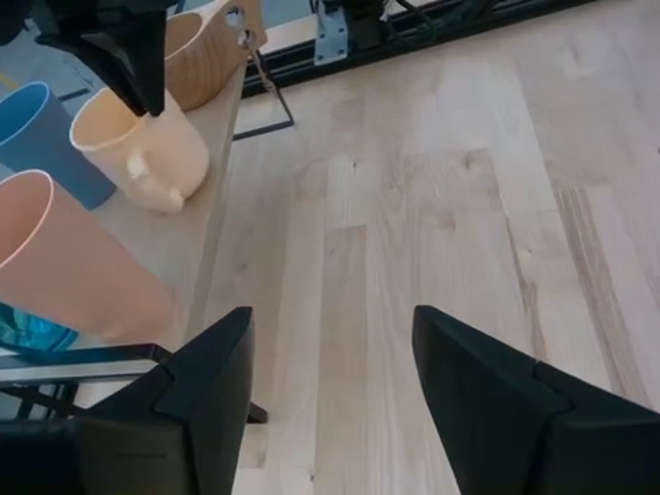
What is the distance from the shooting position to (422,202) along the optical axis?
49.4 centimetres

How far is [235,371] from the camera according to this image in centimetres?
8.3

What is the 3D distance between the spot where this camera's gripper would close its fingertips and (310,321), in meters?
0.35

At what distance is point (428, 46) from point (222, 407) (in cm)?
65.8

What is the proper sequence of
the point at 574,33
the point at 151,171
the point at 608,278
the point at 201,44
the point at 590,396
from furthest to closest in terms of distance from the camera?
the point at 574,33 > the point at 201,44 > the point at 608,278 > the point at 151,171 > the point at 590,396

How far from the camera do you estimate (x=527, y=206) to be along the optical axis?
0.45 metres

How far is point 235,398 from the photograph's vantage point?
8.3 centimetres

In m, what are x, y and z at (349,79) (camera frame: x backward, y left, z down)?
(-0.653, -0.028, -0.245)

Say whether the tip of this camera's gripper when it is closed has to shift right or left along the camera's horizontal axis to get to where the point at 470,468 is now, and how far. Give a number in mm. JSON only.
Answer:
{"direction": "right", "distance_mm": 24}

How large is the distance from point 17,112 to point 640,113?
1.984 feet

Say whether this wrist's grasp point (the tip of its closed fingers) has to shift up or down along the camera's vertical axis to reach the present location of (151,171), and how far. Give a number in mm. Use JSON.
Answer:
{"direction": "up", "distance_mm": 81}

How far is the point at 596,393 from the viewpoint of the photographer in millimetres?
68

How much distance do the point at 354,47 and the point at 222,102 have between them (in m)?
0.28

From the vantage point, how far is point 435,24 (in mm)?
625

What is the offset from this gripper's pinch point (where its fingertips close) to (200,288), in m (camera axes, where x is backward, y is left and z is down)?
(-0.230, 0.103, 0.011)

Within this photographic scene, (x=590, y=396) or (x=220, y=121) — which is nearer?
(x=590, y=396)

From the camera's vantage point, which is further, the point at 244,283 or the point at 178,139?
the point at 244,283

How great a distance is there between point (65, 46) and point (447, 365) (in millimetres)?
308

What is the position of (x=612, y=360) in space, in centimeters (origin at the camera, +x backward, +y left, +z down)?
(-35.9, -21.8, 8.8)

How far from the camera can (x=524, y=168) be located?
47.9 cm

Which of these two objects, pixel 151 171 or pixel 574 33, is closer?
pixel 151 171

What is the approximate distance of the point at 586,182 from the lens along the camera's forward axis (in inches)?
17.65

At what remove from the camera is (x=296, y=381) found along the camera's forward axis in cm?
42.7

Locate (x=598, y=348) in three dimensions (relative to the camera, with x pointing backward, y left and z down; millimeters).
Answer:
(-366, -212, 80)

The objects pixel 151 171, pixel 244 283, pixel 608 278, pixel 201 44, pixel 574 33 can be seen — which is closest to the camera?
pixel 151 171

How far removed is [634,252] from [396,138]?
0.911ft

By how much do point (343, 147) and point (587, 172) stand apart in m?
0.27
